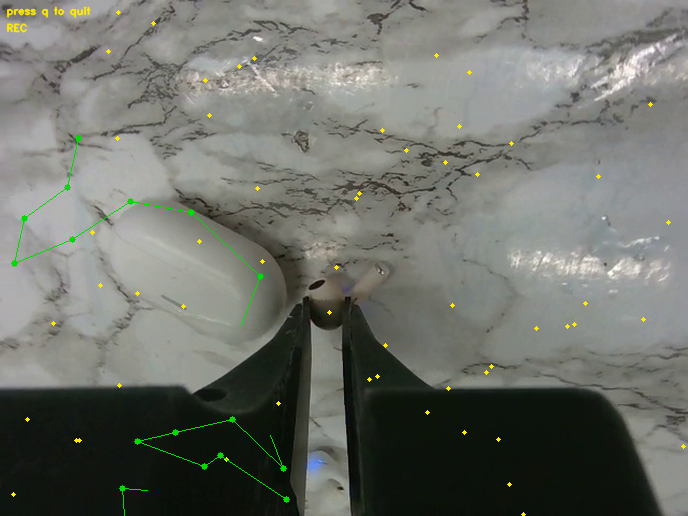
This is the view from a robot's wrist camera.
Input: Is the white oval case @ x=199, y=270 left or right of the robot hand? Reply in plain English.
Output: Easy: left.
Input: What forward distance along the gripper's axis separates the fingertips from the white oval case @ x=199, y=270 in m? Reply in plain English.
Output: It's 0.007 m.
